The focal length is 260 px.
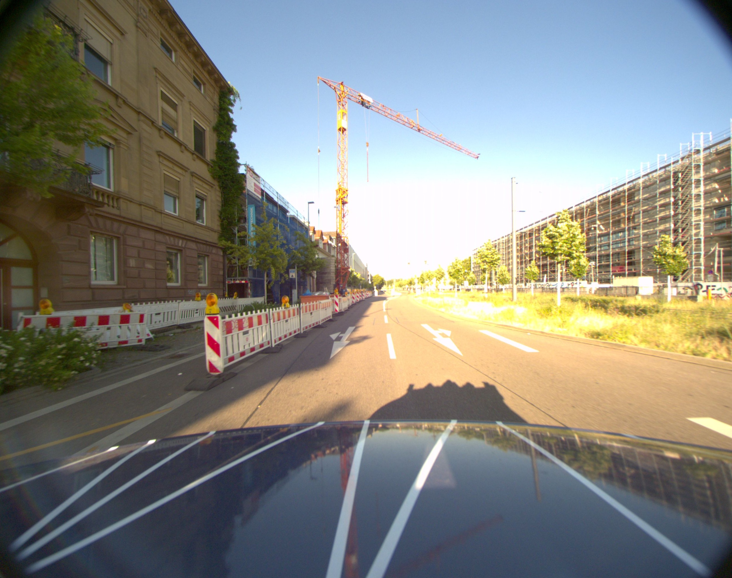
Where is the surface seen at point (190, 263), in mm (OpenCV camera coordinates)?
(-9527, -1530, 13807)

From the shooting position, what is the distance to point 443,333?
909cm

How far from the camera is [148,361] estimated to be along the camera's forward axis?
6.57 meters

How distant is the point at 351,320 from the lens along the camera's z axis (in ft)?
44.5

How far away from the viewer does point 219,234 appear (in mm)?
16631

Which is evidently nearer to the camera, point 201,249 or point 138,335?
point 138,335

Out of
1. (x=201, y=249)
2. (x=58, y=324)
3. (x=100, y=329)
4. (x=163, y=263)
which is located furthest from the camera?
(x=201, y=249)

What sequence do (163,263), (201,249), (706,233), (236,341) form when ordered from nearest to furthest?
(236,341)
(163,263)
(201,249)
(706,233)

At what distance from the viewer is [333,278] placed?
93.1ft

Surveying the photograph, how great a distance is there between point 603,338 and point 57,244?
15.7 meters

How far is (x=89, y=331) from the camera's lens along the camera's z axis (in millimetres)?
6197

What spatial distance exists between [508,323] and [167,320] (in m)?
13.2

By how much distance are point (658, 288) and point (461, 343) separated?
172 ft

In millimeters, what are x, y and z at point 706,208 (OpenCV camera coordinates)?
(46622, -11406, 35326)

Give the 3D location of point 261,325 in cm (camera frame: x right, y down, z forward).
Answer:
(-265, 84, 645)

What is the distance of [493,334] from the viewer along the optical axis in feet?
27.9

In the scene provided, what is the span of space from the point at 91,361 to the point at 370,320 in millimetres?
10230

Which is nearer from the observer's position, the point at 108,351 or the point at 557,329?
the point at 108,351

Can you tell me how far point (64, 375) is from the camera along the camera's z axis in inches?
181

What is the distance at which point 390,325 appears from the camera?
11.4 meters

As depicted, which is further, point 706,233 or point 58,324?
point 706,233

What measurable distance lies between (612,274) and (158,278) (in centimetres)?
6920

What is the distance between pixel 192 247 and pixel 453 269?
28565 millimetres
